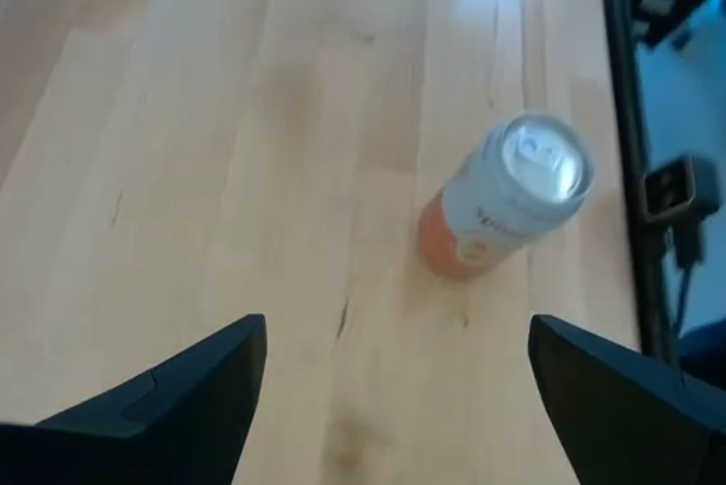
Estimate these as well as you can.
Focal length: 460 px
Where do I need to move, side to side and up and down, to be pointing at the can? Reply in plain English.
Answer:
Adjust 7.1 centimetres to the right and 0.7 centimetres up.
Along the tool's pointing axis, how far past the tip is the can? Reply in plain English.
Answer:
About 13.0 centimetres.
